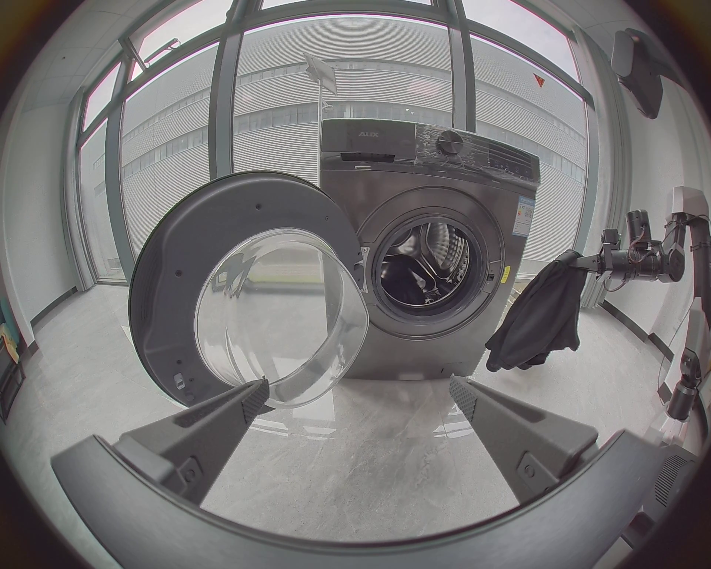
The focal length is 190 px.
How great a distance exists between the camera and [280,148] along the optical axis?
0.993 m

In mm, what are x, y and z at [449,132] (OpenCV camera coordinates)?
(209, -343, 339)

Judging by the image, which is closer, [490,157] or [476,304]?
[490,157]

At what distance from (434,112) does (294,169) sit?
91.8cm

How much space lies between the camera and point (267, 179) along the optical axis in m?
0.226

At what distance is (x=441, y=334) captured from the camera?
0.595 meters

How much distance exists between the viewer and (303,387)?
31.1 centimetres

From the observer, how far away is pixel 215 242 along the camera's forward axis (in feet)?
0.653

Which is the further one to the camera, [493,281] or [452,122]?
[452,122]

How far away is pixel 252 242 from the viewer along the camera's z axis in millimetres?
238

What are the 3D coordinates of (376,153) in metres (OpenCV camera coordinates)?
(0.042, -0.286, 0.372)

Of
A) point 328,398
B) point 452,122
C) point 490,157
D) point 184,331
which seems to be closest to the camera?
point 184,331

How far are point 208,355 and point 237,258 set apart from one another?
0.144 meters

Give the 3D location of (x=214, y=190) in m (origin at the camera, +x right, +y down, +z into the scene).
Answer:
(-0.168, -0.111, 0.182)

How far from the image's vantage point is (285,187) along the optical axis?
25.0 cm

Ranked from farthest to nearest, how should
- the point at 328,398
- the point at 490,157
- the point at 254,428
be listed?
the point at 328,398
the point at 254,428
the point at 490,157

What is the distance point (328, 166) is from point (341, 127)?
3.73 inches

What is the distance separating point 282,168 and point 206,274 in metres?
1.149

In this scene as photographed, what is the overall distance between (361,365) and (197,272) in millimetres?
604

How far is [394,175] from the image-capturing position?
15.73 inches

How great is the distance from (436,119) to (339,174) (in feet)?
3.286

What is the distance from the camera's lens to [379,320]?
22.98 inches

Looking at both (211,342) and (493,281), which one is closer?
(211,342)
